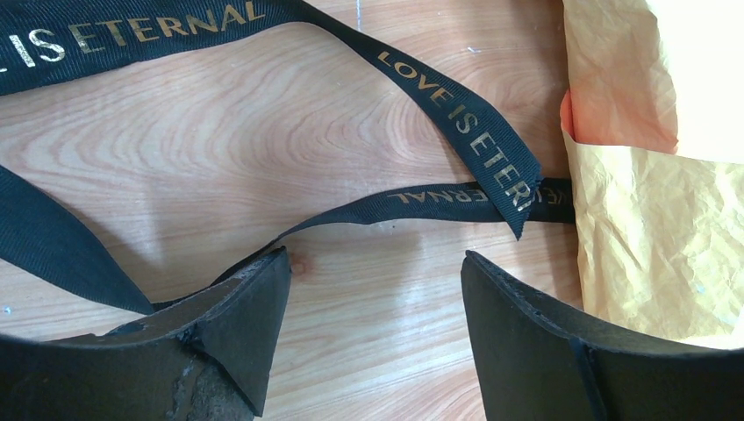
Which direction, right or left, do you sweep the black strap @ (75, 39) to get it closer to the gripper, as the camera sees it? right
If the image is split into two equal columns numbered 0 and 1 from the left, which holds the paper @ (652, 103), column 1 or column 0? column 1
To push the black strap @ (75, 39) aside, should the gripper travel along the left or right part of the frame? left
